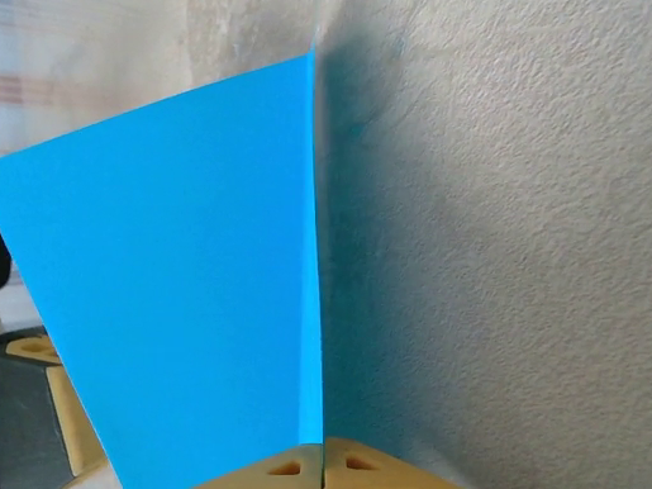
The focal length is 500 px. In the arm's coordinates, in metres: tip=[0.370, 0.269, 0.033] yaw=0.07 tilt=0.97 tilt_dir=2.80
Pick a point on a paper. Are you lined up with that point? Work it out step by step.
Paper: at (175, 300)
Going straight down, the gripper lands at: (405, 435)
Offset right in the picture ≈ -0.041 m
Offset up in the picture ≈ 0.027 m
Picture right, in the arm's axes = (cos(yaw), sin(yaw)) = (cos(0.07), sin(0.07)) = (0.998, 0.070)
Picture up, in the arm's axes = (-sin(yaw), cos(yaw)) = (-0.070, 0.998)
Move = offset right * picture right + offset up * picture up = -0.041 * (0.998, 0.070) + 0.027 * (-0.070, 0.998) = (-0.043, 0.024) m
Goal = tip + move = (0.370, 0.269) + (-0.043, 0.024) = (0.327, 0.293) m
Length of the move = sqrt((-0.043)^2 + 0.024^2) = 0.049 m
Lined up (within 0.02 m)? 0.049 >= 0.02, so no
